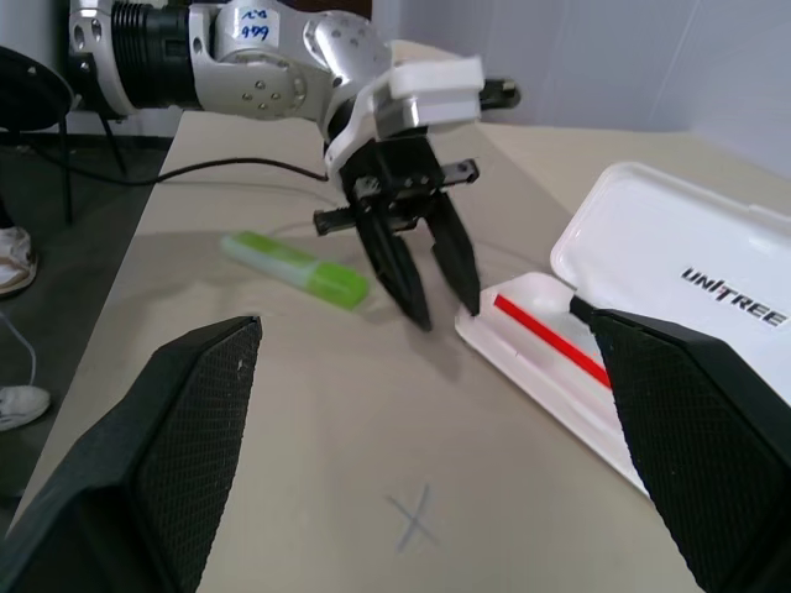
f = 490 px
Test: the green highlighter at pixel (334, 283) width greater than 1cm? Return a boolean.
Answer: True
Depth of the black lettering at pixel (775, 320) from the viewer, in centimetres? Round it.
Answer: Approx. 25cm
